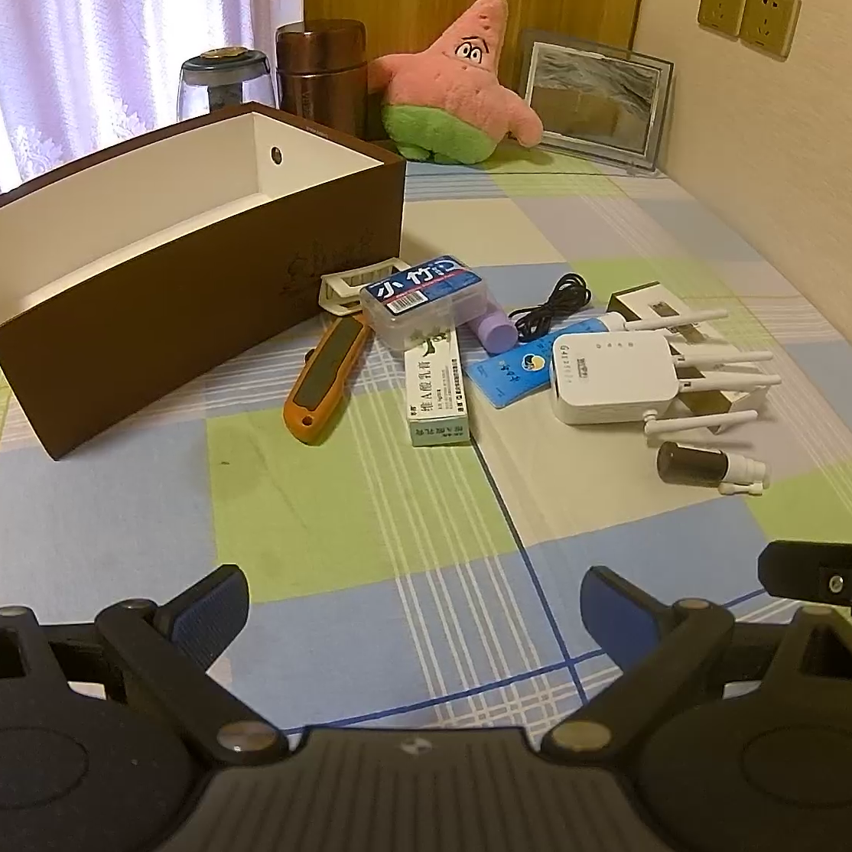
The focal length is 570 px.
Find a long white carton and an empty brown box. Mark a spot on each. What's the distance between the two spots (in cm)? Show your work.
Long white carton: pixel (439, 392), depth ≈ 37.7 cm
Empty brown box: pixel (186, 285), depth ≈ 35.2 cm
Gap in the image plane ≈ 18.3 cm
Depth gap = 37.7 - 35.2 = 2.5 cm
Total distance = √(gap in the image plane² + depth gap²) = √(18.3² + 2.5²) = 18.5 cm
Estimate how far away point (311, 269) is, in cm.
42.9
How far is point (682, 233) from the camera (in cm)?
61.4
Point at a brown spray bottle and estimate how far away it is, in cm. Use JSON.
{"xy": [707, 465], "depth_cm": 35.2}
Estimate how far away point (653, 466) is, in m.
0.376
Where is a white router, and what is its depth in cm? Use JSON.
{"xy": [615, 377], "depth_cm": 37.2}
